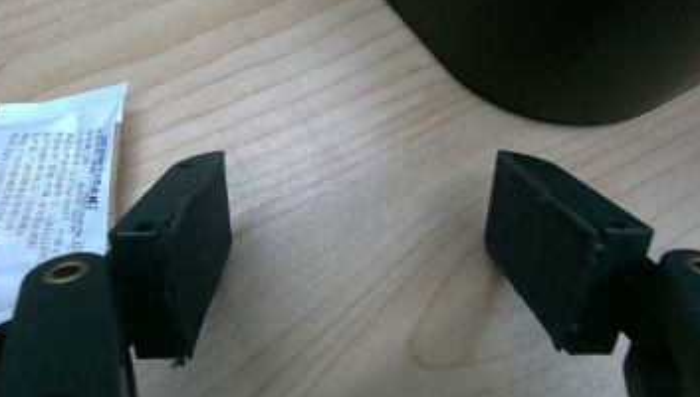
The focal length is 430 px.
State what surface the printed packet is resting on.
A light wood-grain surface.
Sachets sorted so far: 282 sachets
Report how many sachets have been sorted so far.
282 sachets
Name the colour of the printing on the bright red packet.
The packet is white, not red.
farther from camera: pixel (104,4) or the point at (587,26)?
pixel (104,4)
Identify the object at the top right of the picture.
It is a dark object with a smooth, curved lower edge, only partly in view.
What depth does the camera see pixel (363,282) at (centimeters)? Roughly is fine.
10 centimetres
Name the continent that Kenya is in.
Africa
